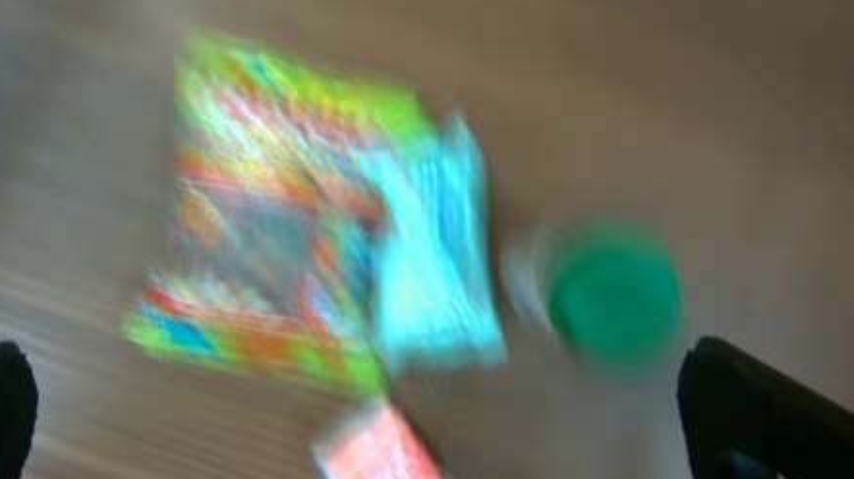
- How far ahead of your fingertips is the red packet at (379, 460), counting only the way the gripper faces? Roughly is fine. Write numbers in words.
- Seven inches.
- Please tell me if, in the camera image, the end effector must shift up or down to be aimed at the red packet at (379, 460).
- Down.
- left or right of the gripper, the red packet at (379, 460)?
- Right.
